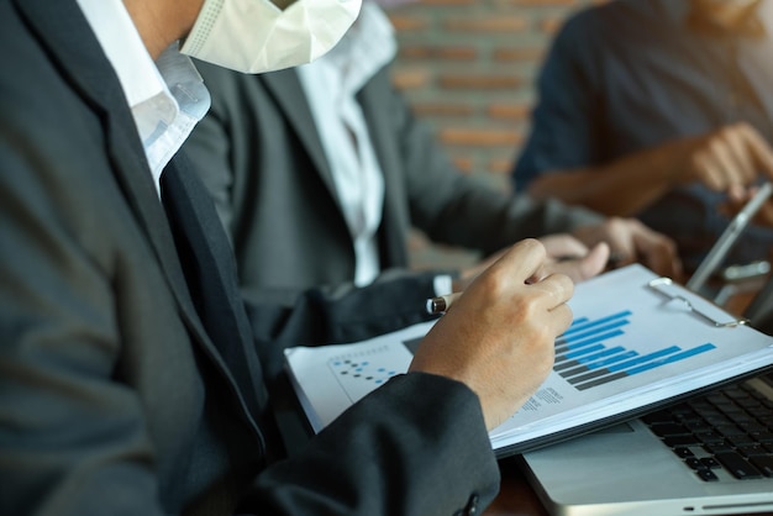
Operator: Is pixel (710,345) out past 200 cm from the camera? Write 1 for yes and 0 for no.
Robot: 0
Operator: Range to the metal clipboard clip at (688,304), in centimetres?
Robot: 91.5 cm.
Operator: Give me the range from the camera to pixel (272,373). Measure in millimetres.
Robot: 988 mm.
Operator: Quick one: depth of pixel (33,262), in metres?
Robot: 0.687 m.
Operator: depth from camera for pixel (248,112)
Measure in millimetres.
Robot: 1262 mm.
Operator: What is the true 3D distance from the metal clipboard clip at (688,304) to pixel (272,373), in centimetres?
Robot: 33.6 cm.
